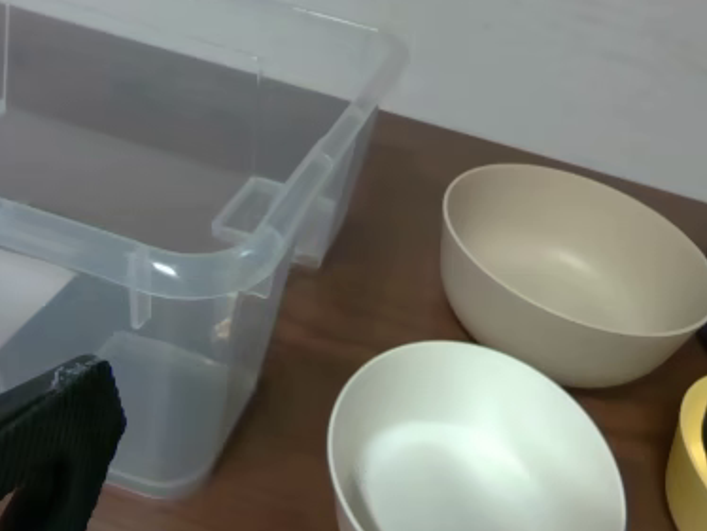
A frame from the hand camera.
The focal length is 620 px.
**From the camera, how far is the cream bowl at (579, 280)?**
Roughly 42.7cm from the viewpoint.

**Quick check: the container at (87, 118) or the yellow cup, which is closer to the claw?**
Looks like the yellow cup.

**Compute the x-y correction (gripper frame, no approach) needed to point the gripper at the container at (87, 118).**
You'd move 24.0cm left and 7.0cm down.

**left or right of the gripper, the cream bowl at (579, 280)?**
Confirmed: right.

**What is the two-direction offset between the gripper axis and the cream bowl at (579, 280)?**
Move the gripper 12.1cm right and 16.3cm down.

